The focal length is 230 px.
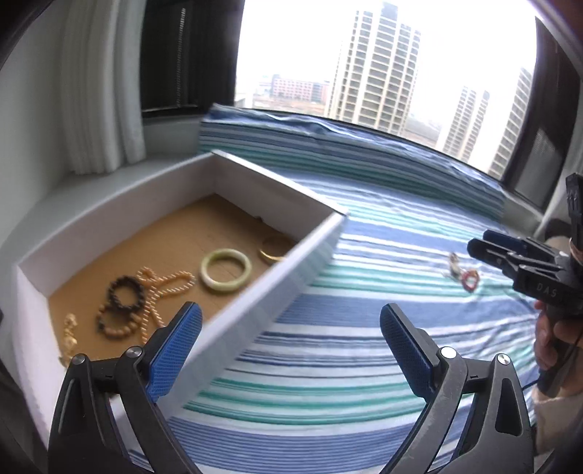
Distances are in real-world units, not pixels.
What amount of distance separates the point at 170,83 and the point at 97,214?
612mm

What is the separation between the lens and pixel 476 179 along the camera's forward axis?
61.7cm

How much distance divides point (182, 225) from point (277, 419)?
0.35m

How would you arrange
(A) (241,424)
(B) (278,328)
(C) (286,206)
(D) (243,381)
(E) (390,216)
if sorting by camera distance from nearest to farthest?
(A) (241,424) < (D) (243,381) < (B) (278,328) < (C) (286,206) < (E) (390,216)

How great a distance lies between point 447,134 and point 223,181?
2.919 ft

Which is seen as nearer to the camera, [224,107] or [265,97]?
[224,107]

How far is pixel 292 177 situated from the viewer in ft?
1.91

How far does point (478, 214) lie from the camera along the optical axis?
2.140 feet

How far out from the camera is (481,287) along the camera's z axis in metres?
0.37

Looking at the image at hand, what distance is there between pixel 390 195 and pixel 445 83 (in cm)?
57.4

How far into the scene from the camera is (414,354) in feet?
0.23

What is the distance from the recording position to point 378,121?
0.71 metres

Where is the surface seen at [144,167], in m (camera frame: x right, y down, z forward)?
(-0.444, -0.213, 0.556)

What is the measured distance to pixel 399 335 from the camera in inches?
3.44

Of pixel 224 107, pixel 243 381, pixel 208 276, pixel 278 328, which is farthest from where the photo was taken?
pixel 224 107

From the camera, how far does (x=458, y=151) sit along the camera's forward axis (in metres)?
0.74

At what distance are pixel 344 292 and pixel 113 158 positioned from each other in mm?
745

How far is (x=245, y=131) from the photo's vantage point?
57.9 cm

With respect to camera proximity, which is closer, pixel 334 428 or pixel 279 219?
pixel 334 428

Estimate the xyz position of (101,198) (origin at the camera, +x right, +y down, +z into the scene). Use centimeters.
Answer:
(-49.2, -10.2, 42.5)

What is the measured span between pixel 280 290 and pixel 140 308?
0.657ft

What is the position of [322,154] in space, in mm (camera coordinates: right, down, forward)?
(89, -234, 605)

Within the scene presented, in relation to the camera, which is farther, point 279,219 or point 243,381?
point 279,219
